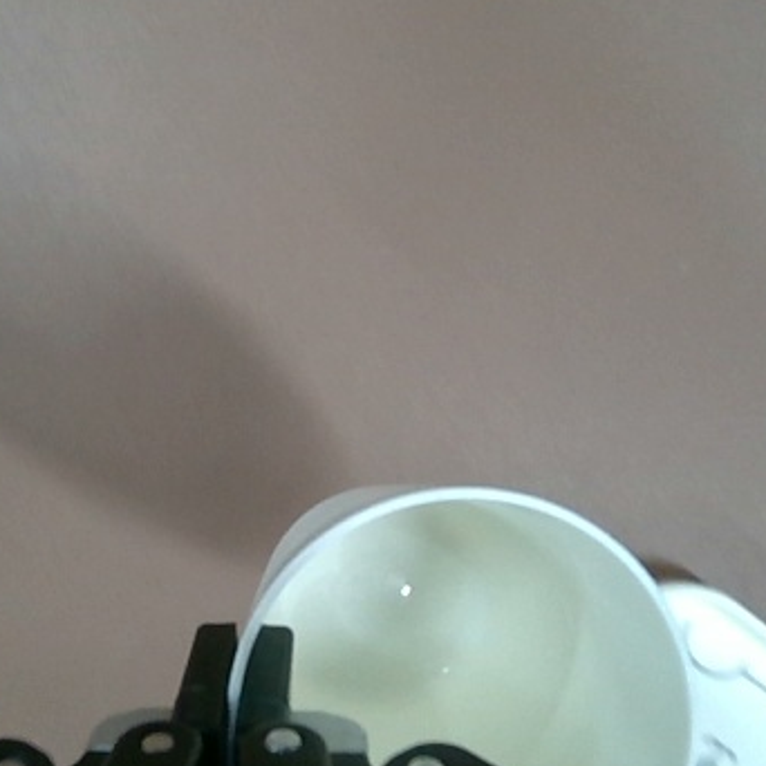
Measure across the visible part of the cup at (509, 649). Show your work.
True span ≈ 7.4 cm
Endpoints: (267, 573), (690, 706)
Span in pixels = sqrt((690 - 267)^2 + (706 - 573)^2) = 443 px
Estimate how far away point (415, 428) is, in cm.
28.7
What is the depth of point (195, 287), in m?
0.279
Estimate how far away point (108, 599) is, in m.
0.283
